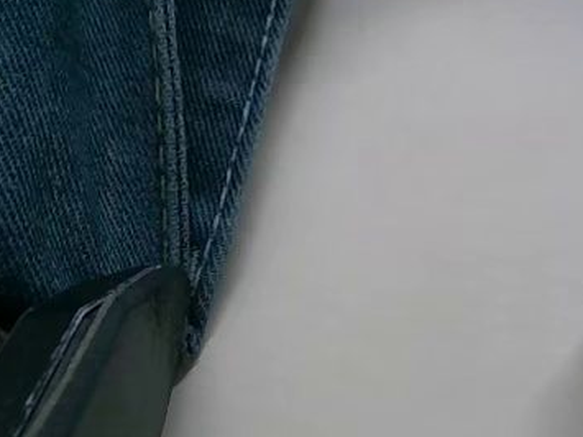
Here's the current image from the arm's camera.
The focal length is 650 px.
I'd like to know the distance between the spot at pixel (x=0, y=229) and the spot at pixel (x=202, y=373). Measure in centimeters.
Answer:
Approximately 3.6 cm.
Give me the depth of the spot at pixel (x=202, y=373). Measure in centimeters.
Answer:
Approximately 10.1 cm.
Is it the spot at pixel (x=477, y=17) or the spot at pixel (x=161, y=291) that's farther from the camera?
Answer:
The spot at pixel (x=477, y=17).
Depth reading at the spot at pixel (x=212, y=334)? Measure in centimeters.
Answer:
Approximately 10.4 cm.
